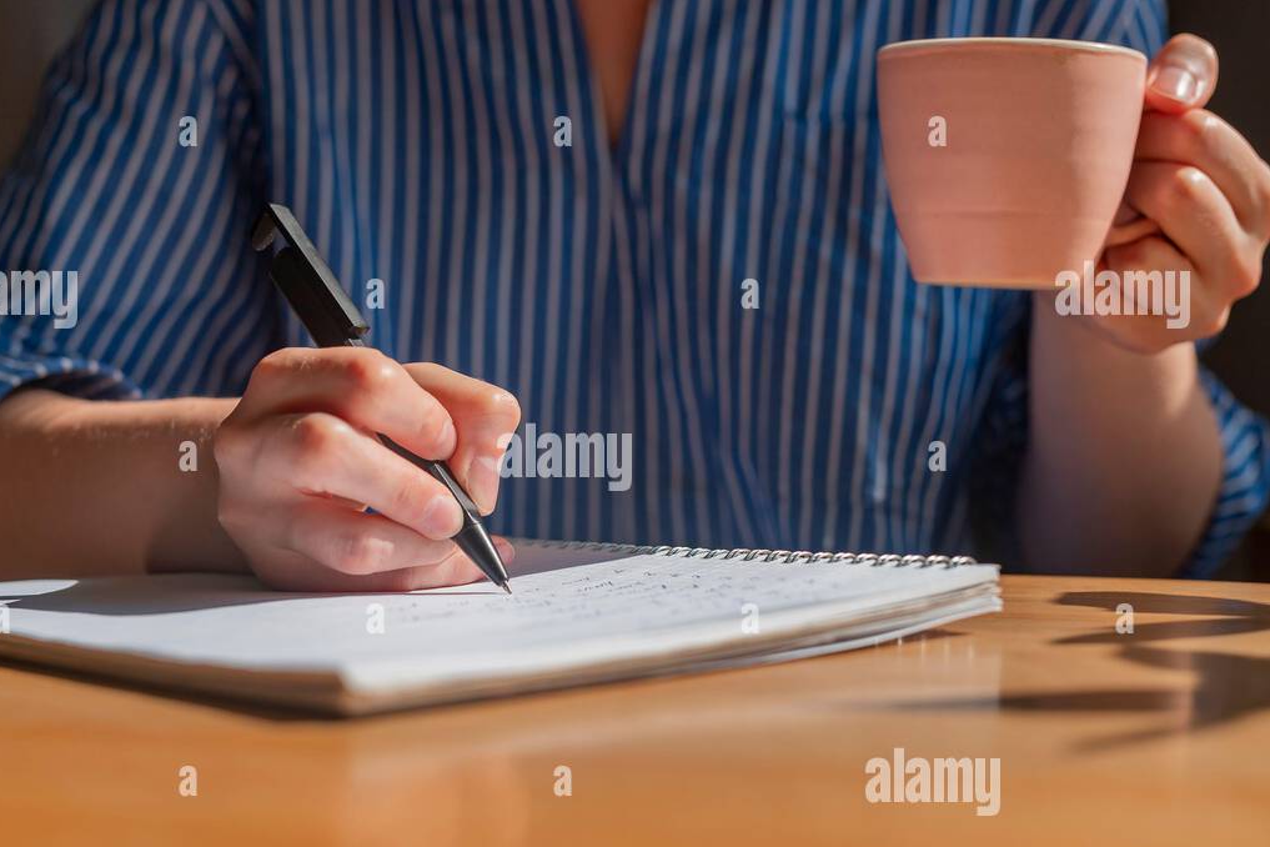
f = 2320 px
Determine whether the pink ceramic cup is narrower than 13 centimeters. Yes
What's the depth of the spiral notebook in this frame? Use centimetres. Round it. About 56 centimeters
